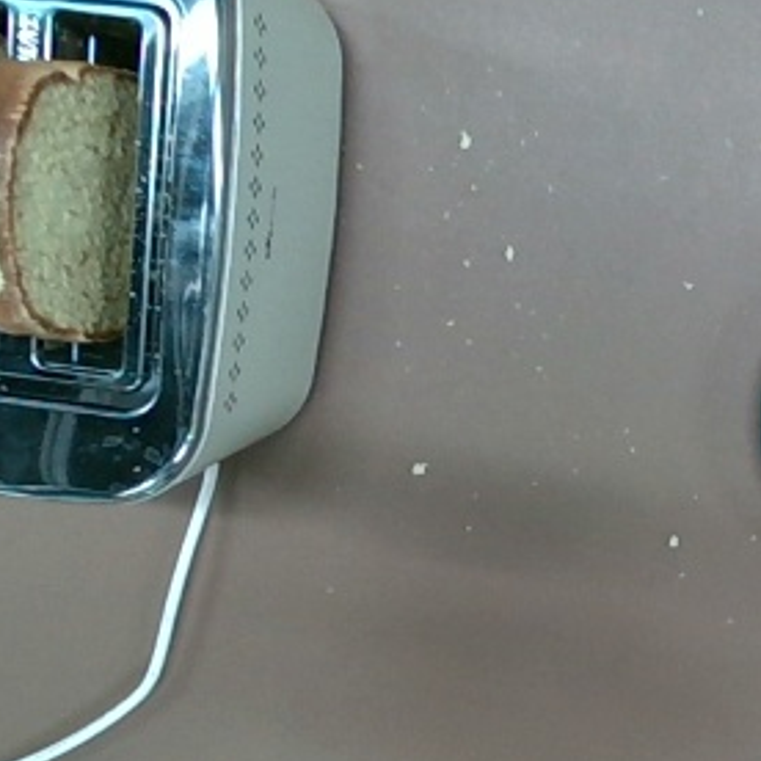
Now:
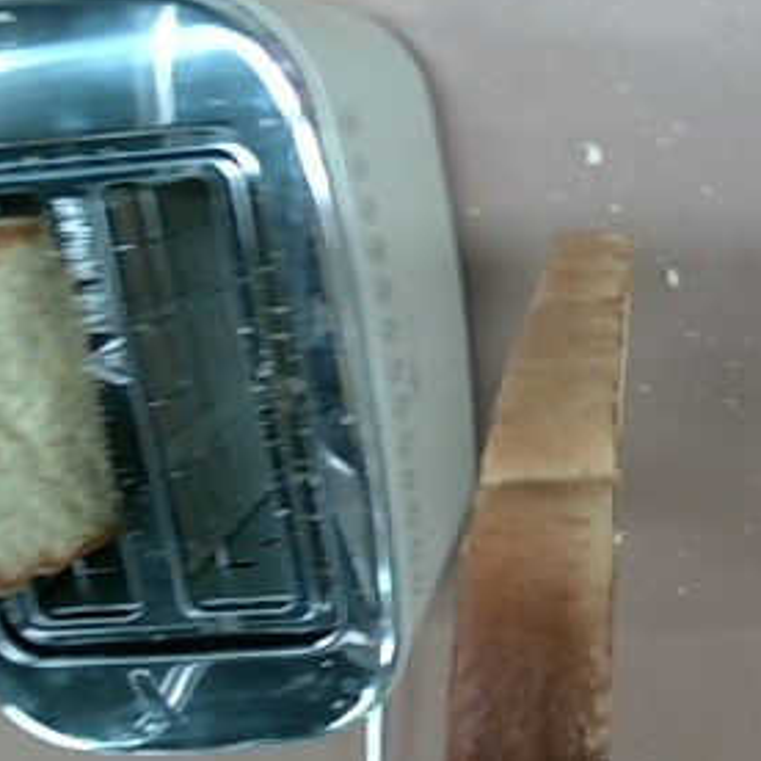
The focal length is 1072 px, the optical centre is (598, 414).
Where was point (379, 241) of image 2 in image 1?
[261, 116]
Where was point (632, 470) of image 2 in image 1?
[445, 410]
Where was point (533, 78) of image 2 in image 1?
[429, 71]
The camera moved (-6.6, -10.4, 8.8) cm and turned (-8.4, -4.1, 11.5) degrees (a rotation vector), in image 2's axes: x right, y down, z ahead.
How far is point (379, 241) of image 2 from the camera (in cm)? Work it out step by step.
Match in image 1: (261, 116)
Lens distortion: small
Corrected for the turn = (261, 116) rotated by (8.4, 4.1, -11.5) degrees = (260, 17)
Parallax in y = 17 - 241 = -224 px
Pixels from centre = 17 - 414 = -397 px
Depth = (focal length × move down - pixels from centre × move ahead) / parallax = (1072 × (-10.4) - (-397) × 8.8) / (-224) = (-11148.8 - (-3493.6)) / (-224) = -7655.2 / (-224) = 34.2 cm
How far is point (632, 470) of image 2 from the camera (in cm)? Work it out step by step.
Match in image 1: (445, 410)
Lens distortion: small
Corrected for the turn = (445, 410) rotated by (8.4, 4.1, -11.5) degrees = (508, 276)
Parallax in y = 276 - 470 = -194 px
Pixels from centre = 276 - 414 = -138 px
Depth = (focal length × move down - pixels from centre × move ahead) / parallax = (1072 × (-10.4) - (-138) × 8.8) / (-194) = (-11148.8 - (-1214.4)) / (-194) = -9934.4 / (-194) = 51.2 cm
